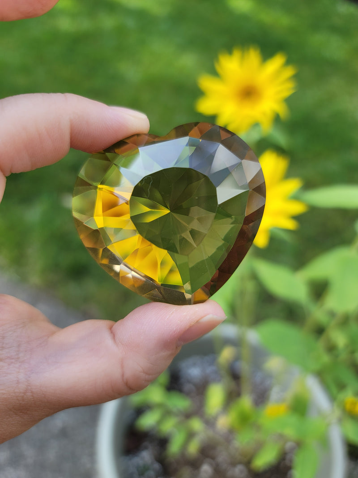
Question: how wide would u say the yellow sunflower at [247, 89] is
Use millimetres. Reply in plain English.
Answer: 100 mm

